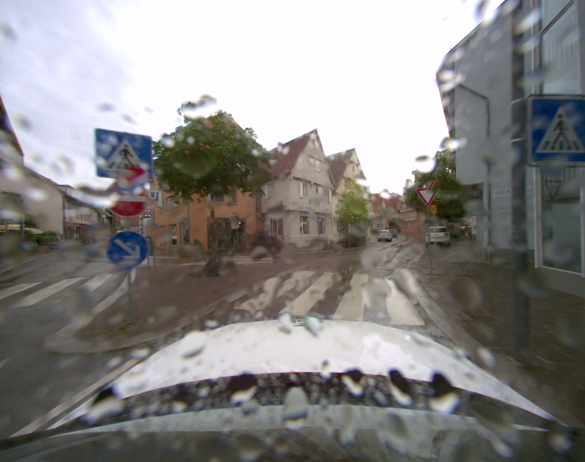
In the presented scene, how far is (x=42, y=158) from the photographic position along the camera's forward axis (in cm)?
335

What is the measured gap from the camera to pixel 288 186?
67.2ft

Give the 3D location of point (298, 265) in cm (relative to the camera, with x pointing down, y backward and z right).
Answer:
(155, -1031, 26)

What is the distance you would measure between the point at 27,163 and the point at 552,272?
406 inches

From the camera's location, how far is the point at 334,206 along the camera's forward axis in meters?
27.3

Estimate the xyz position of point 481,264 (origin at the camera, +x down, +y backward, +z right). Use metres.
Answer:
(1.33, -9.14, 7.66)

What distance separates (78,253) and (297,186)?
18600 mm

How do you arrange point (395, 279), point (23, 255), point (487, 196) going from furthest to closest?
1. point (23, 255)
2. point (487, 196)
3. point (395, 279)

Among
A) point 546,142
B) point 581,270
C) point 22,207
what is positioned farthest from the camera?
point 22,207

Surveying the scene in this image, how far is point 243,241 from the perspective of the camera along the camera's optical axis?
22.3 metres

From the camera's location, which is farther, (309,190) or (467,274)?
(309,190)

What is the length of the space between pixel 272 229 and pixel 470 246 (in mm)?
16357

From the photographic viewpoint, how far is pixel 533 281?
6.01 m

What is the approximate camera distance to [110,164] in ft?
12.1

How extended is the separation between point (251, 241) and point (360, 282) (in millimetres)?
16611

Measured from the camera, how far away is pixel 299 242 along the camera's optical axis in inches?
848

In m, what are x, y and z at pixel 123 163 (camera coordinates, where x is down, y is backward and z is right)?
(-1.07, -3.78, -2.71)

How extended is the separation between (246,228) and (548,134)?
2091cm

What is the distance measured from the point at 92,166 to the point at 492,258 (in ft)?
42.6

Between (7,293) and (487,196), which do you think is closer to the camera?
(7,293)

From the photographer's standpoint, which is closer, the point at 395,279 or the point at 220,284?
the point at 220,284

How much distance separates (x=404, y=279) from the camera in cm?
731

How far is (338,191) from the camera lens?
91.0 feet
